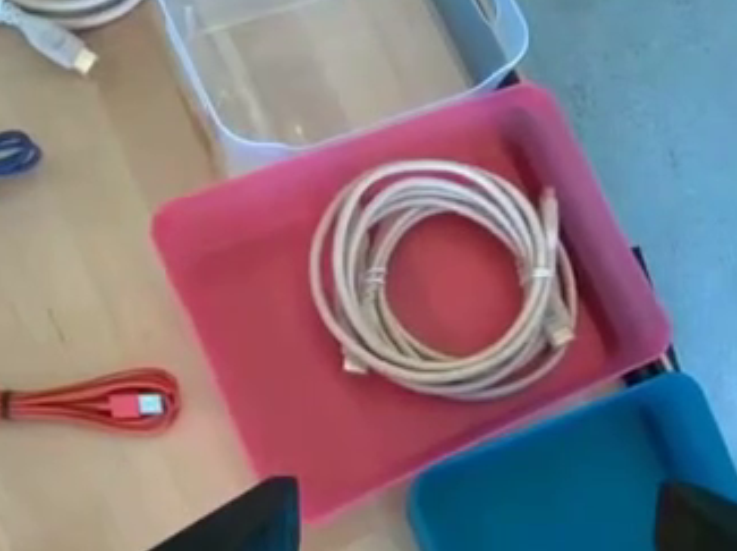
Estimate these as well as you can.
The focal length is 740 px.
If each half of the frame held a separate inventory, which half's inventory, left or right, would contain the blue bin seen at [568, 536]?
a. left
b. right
b. right
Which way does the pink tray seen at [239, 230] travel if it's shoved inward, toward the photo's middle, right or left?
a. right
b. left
a. right
